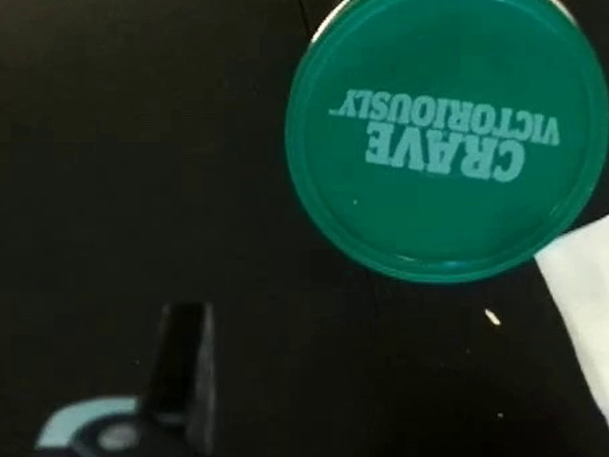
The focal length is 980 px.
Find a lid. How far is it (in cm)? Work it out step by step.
Position in the image: (446, 122)
Endpoints: (305, 51), (592, 194)
Apparent size = √((592 − 305)² + (194 − 51)²) = 321 px
Physical size ≈ 8.9 cm
Depth = focal length × physical size ÷ apparent size = 980 × 8.9 ÷ 321 = 27.2 cm
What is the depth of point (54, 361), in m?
0.390
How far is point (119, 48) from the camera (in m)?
0.347
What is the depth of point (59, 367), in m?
0.390
